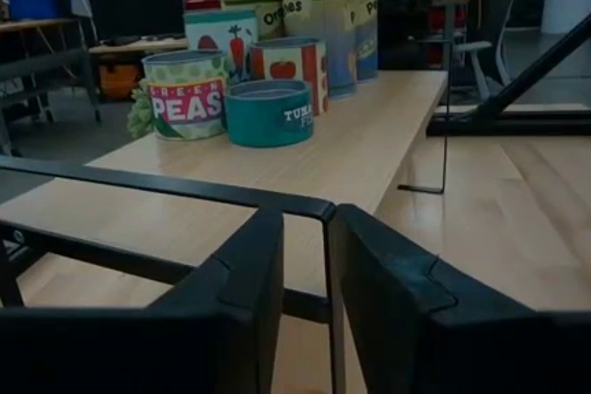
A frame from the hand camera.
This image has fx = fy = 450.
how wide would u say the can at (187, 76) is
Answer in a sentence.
A gripper closing on the can at (187, 76) needs an opening of about 2.1 inches.

